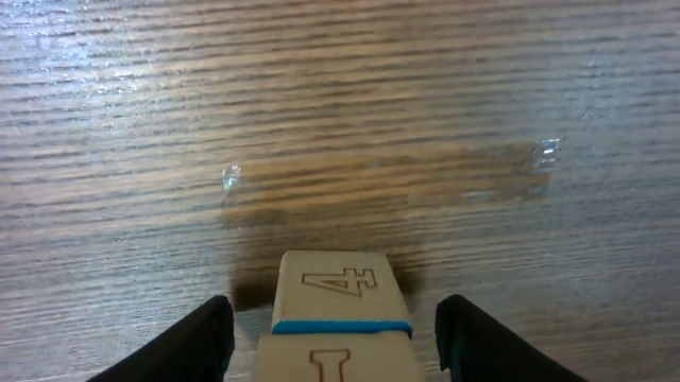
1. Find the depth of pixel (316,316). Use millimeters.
around 75 millimeters
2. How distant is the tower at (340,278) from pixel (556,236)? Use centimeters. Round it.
around 7 centimeters
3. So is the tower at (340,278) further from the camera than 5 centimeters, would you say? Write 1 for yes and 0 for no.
1
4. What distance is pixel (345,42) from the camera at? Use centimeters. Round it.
around 8 centimeters
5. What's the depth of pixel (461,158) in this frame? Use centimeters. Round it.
around 9 centimeters
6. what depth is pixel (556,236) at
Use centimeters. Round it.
around 10 centimeters
